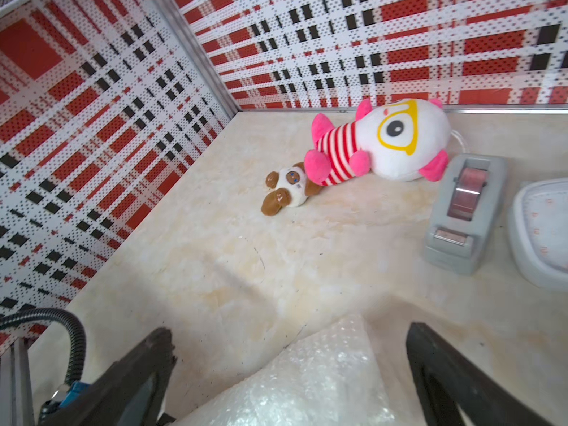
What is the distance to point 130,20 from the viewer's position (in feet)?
1.843

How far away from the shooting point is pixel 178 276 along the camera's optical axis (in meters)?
0.435

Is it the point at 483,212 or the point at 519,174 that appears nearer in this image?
the point at 483,212

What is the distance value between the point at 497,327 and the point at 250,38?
2.096ft

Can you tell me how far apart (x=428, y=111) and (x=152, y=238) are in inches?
22.04

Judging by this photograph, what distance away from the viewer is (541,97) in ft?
1.125

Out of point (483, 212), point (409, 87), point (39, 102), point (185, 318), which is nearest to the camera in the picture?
point (483, 212)

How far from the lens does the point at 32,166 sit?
499 millimetres

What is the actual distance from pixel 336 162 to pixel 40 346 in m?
0.660

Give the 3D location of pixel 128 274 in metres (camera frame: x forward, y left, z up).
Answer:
(0.505, 0.320, -0.117)

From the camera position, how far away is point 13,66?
1.480ft

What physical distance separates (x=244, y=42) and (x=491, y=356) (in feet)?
2.204

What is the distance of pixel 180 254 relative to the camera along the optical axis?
47.1 cm

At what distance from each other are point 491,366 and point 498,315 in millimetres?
43

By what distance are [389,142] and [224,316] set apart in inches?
12.12

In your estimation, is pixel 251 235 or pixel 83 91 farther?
pixel 83 91

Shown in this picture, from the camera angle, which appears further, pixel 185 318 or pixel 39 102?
pixel 39 102

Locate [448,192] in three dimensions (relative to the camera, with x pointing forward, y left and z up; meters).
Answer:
(0.263, -0.180, 0.021)

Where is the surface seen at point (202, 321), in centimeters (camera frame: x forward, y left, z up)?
(35.8, 11.9, -14.7)

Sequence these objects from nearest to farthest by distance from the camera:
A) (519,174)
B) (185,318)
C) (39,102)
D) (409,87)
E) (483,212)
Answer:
1. (483,212)
2. (519,174)
3. (185,318)
4. (409,87)
5. (39,102)

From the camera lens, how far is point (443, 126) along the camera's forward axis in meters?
0.291

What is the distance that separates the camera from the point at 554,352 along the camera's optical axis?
0.637ft

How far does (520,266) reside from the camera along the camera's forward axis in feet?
0.729
